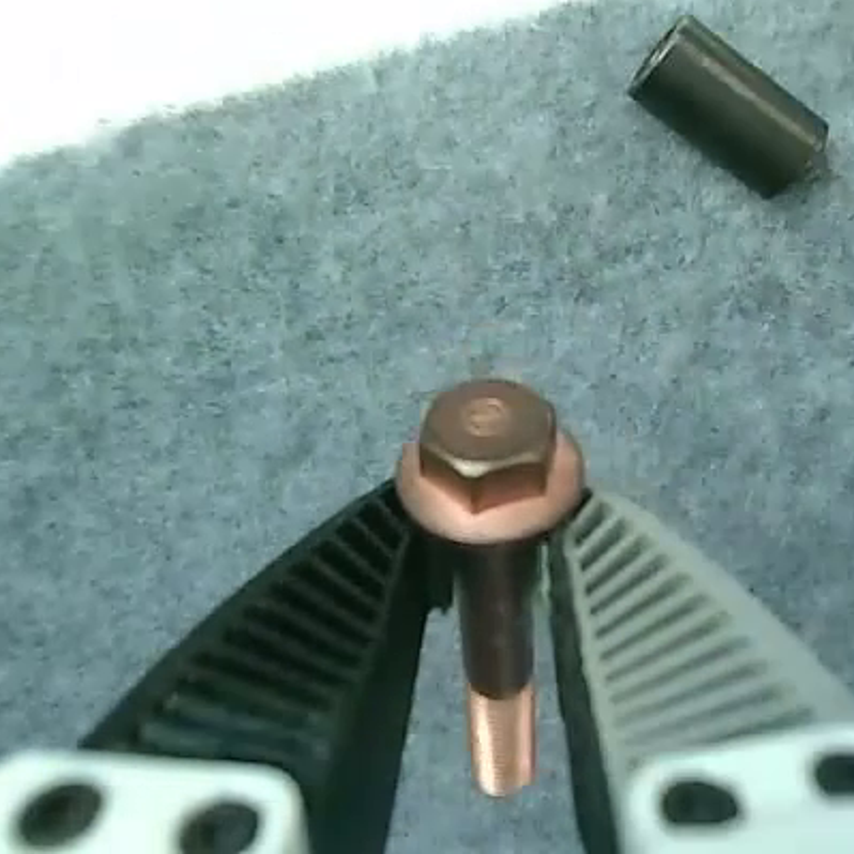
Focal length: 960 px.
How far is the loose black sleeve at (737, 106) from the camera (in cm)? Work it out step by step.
Physical span ≈ 1.7 cm
Endpoints: (703, 151), (763, 73)
Apparent span = sqrt((763 - 703)^2 + (151 - 73)^2) = 98 px
Distance = focal length * physical span / apparent span = 960 * 1.7 / 98 = 16.7 cm
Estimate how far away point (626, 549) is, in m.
0.108
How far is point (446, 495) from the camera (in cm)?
11.2
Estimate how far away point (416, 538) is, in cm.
11.5
